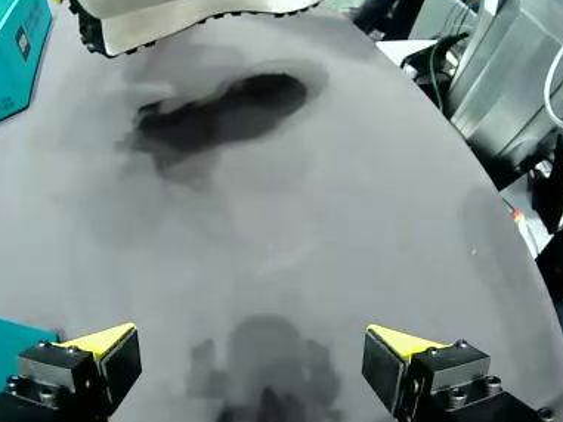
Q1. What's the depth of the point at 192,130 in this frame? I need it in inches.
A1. 14.6 in

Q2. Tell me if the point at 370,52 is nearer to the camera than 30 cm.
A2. nope

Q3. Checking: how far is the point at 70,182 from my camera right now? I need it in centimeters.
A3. 31.6 cm

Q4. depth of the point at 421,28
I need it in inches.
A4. 43.7 in

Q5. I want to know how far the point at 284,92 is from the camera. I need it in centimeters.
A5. 42.2 cm

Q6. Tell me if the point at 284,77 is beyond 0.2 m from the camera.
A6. yep

